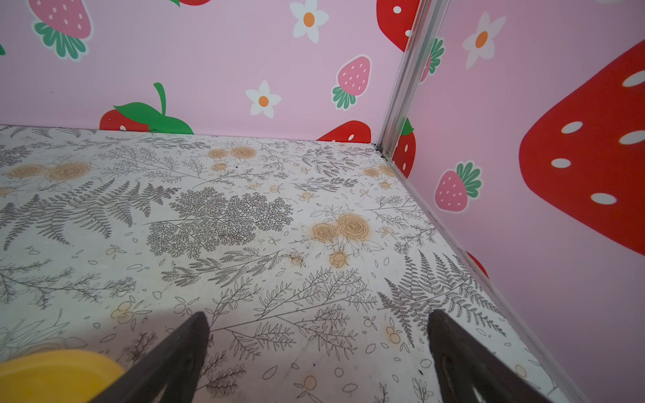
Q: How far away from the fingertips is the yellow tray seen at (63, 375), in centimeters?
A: Looks like 11.9 cm.
